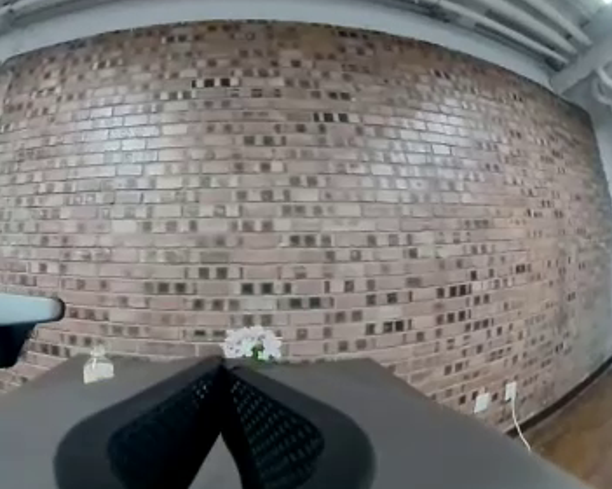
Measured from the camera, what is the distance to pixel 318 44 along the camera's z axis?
1168mm

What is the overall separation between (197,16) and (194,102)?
565 millimetres

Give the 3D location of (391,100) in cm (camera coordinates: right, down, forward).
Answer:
(45.6, -69.2, 124.1)

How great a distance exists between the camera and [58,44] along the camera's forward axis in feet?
2.546

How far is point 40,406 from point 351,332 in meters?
1.080

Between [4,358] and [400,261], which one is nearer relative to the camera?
[4,358]

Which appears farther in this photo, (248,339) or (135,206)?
(135,206)

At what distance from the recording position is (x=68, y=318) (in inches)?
30.32

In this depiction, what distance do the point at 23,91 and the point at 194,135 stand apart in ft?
3.482

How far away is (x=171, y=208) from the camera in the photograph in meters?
0.922

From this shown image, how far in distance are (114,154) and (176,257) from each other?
534 millimetres

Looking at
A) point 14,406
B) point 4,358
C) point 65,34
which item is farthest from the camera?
point 65,34

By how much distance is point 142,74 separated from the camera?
0.913 meters

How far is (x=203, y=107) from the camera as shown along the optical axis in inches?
38.74

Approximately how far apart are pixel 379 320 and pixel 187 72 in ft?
4.540

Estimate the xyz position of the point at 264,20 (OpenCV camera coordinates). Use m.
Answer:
(-0.139, -1.163, 1.105)

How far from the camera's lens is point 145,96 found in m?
0.913

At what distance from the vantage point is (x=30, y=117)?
0.732 meters

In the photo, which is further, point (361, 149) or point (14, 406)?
point (361, 149)

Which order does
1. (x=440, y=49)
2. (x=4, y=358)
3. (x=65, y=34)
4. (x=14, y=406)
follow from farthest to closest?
(x=440, y=49) → (x=65, y=34) → (x=14, y=406) → (x=4, y=358)

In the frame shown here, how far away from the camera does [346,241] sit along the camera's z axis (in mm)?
1108

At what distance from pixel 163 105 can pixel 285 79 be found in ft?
1.887

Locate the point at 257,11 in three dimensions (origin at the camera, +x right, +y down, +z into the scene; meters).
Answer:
(-0.171, -1.226, 1.092)
